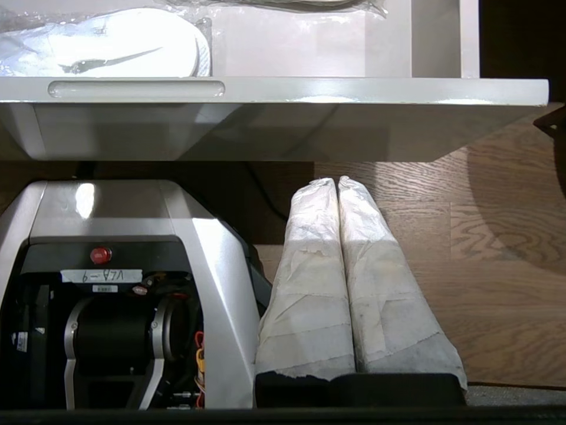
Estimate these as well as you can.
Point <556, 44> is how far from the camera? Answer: Roughly 32.1 inches.
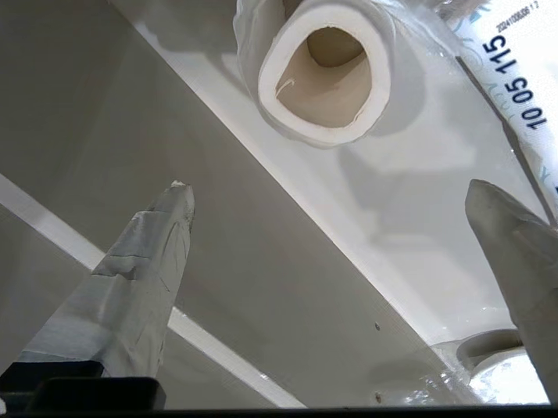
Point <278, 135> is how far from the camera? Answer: Roughly 11.3 inches.
